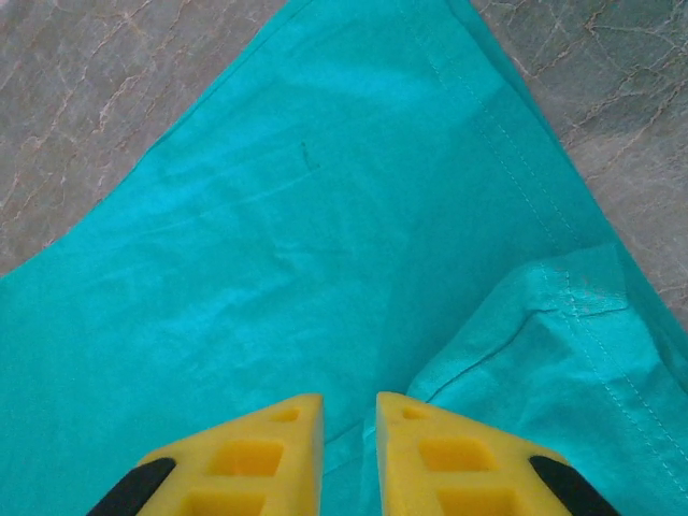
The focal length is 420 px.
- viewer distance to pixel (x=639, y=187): 0.143 metres
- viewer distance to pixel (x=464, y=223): 0.165 metres
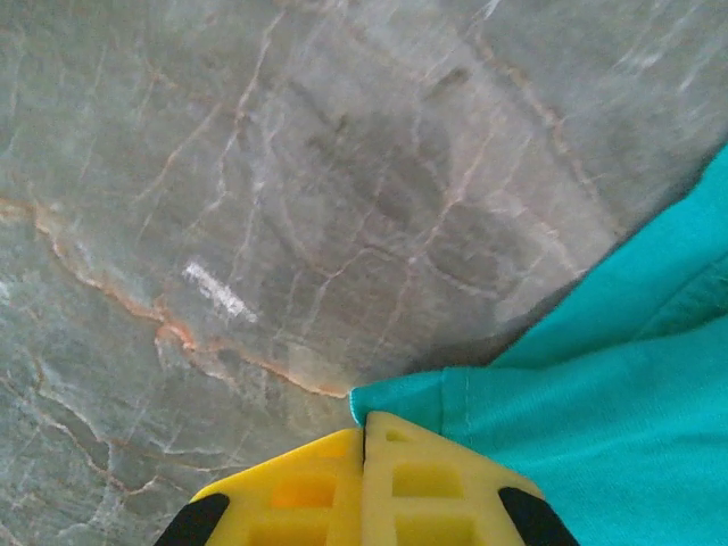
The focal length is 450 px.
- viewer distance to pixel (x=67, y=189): 0.093 metres
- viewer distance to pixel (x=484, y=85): 0.086 metres
